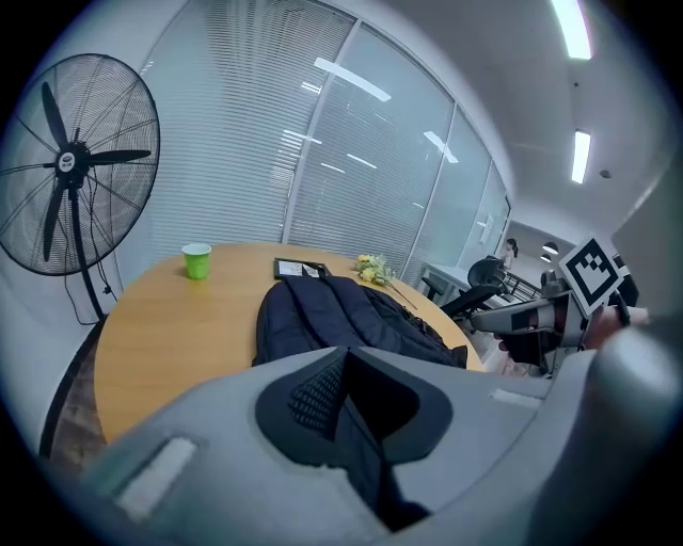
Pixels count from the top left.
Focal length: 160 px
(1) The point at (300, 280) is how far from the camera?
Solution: The point at (300, 280) is at a depth of 365 millimetres.
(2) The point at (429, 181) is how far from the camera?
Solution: The point at (429, 181) is at a depth of 1152 millimetres.
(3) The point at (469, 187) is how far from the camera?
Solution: The point at (469, 187) is at a depth of 1414 millimetres.
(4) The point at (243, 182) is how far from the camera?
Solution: The point at (243, 182) is at a depth of 660 millimetres.
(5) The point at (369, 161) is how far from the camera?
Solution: The point at (369, 161) is at a depth of 886 millimetres.
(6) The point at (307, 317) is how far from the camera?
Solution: The point at (307, 317) is at a depth of 272 millimetres.
